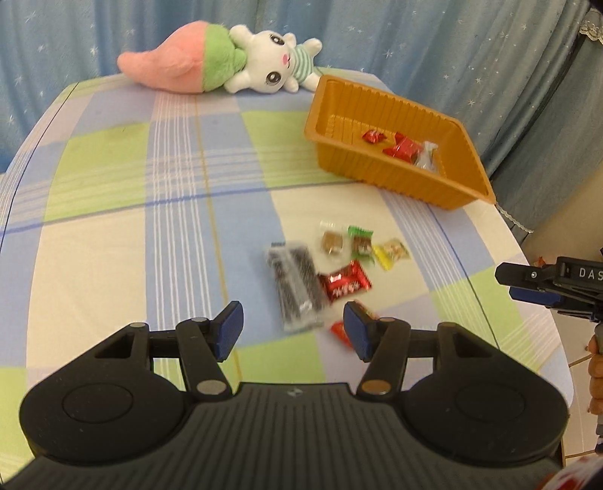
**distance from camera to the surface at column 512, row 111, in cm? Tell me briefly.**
Roughly 88.4 centimeters.

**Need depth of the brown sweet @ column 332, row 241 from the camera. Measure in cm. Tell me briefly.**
Depth: 29.6 centimeters.

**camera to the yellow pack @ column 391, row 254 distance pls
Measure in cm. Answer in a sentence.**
I'd estimate 29.9 centimeters.

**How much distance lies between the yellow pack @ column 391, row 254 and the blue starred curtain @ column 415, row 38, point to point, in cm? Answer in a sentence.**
My estimate is 79.4 centimeters.

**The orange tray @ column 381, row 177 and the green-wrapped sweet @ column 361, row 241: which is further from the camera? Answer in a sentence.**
The orange tray is further away.

